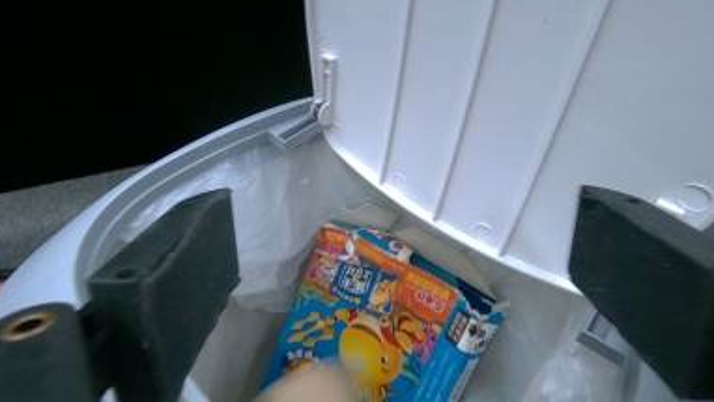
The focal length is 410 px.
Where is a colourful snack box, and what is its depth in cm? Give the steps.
Pixel: (393, 313)
Opposite edges: (296, 299), (474, 368)
Span in the image = √((474 − 296)² + (368 − 299)²) = 191 px
True span ≈ 11.1 cm
Depth = focal length × true span / span in the image = 410 × 11.1 / 191 = 23.8 cm
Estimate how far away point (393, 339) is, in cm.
23.4
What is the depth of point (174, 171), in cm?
17.4
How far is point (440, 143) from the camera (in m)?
0.17
